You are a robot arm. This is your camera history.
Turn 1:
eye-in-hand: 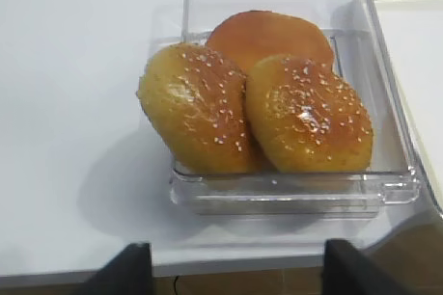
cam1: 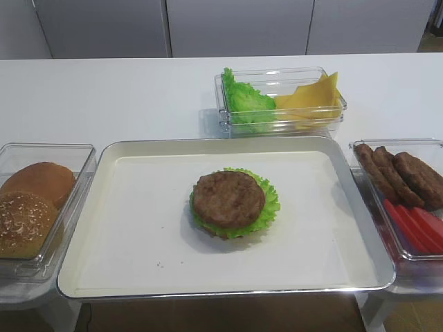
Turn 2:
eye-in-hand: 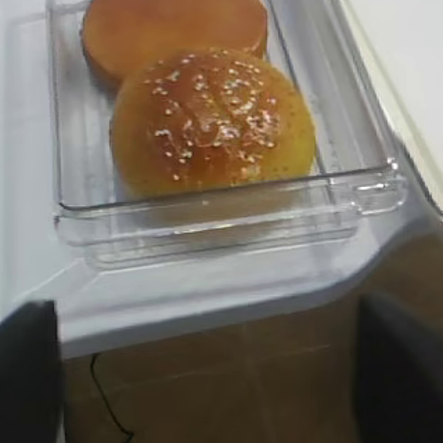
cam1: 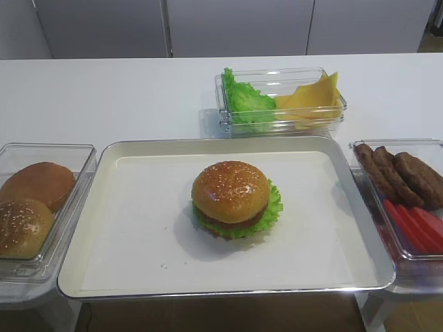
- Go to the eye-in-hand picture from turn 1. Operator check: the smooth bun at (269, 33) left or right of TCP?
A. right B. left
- A.
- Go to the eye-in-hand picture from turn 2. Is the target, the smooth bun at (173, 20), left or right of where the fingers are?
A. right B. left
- B.
